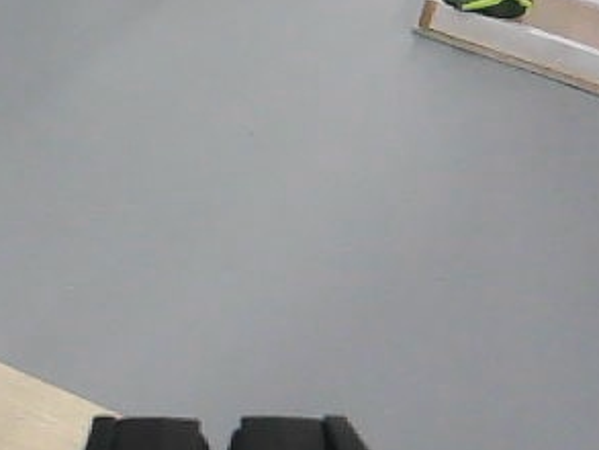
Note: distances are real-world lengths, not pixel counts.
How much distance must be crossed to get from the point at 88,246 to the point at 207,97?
60.2 cm

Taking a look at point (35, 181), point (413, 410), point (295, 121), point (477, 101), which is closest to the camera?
point (413, 410)

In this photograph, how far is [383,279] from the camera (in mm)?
1792

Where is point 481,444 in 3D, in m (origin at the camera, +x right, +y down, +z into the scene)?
(0.268, 0.325, 1.533)

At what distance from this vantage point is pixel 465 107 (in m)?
2.40

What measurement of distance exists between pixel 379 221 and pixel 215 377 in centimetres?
57.0

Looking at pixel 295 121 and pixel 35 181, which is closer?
pixel 35 181

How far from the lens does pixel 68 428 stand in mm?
1317

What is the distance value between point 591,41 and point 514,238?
1089mm

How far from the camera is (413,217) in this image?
1977mm

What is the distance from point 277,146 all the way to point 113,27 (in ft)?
1.77

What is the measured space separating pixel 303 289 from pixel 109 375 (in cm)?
40.7

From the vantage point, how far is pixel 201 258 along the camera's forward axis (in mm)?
1705

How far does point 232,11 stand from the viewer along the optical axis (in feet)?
8.28

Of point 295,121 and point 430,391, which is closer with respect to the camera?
point 430,391

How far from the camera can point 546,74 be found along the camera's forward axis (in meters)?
2.65

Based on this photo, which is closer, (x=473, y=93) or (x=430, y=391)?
(x=430, y=391)

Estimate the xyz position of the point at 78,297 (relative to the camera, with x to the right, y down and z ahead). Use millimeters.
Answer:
(-342, 112, 1553)

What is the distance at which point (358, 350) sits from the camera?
162.8 cm

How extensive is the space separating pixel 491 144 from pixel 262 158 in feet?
1.89

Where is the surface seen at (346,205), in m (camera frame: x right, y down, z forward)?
(0.090, -0.038, 1.949)

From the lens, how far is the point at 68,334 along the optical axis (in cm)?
148.3

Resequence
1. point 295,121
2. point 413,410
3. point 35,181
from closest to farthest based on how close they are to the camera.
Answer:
point 413,410, point 35,181, point 295,121
